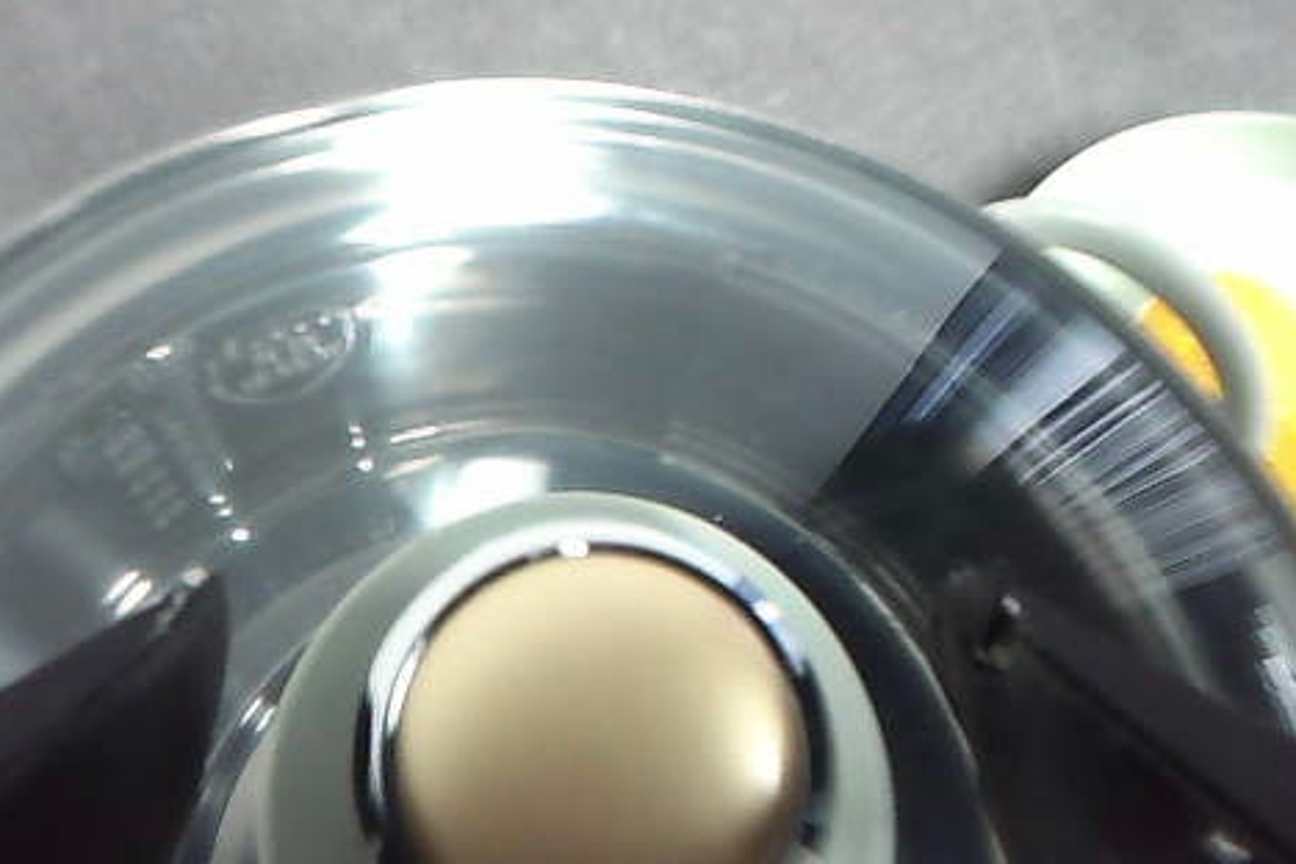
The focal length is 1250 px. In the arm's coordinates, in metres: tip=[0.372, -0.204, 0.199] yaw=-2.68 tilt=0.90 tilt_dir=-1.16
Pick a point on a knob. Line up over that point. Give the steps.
Knob: at (596, 729)
Where the gripper would land: (587, 610)
Offset right in the image ≈ 0.000 m
Offset up in the image ≈ -0.013 m
Image right, in the arm's axes = (cos(yaw), sin(yaw)) = (cos(-2.68), sin(-2.68)) = (-0.895, -0.445)
Image up, in the arm's axes = (-sin(yaw), cos(yaw)) = (0.445, -0.895)
Move = offset right × image right + offset up × image up = 0.000 × (-0.895, -0.445) + (-0.013) × (0.445, -0.895) = (-0.006, 0.012) m
Goal = tip + move = (0.372, -0.204) + (-0.006, 0.012) = (0.366, -0.192) m
Length of the move = √((-0.006)² + 0.012²) = 0.013 m
Lined up before the move (within 0.02 m)? 0.013 < 0.02, so yes
